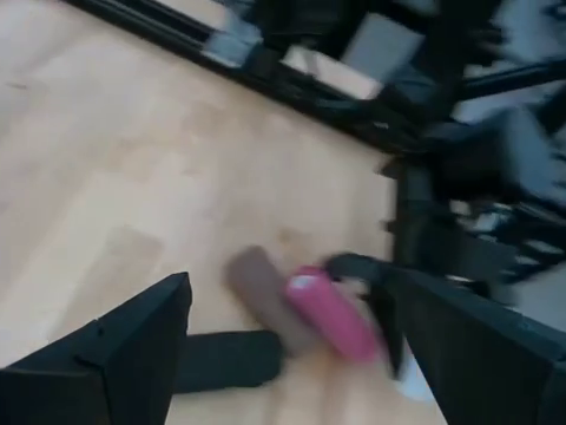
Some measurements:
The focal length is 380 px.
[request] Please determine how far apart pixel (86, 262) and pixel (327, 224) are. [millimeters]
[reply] around 266 mm
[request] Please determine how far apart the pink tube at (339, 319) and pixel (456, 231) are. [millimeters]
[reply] around 123 mm
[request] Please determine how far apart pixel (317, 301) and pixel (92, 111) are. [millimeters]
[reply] around 324 mm
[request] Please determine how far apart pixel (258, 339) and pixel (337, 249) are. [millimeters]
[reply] around 165 mm
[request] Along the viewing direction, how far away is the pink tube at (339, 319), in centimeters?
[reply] around 34.1 cm
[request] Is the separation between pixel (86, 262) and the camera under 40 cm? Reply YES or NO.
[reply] YES
